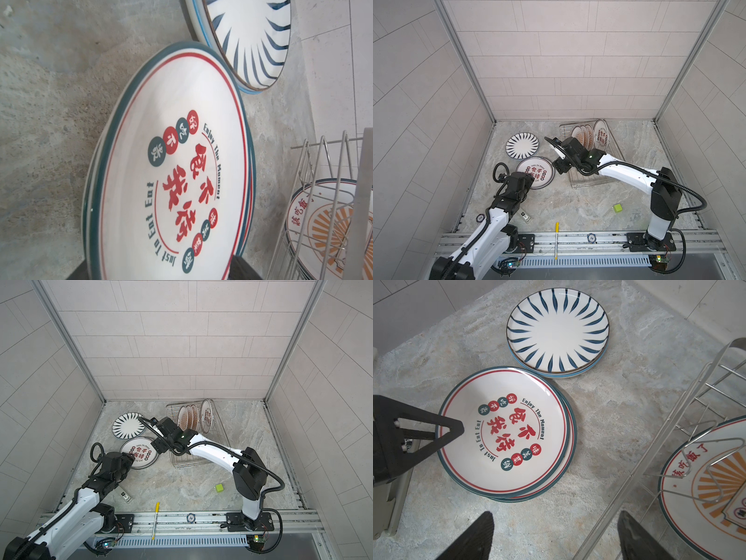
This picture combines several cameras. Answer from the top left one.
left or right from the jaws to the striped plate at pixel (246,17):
Right.
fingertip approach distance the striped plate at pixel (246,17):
20.4 cm.
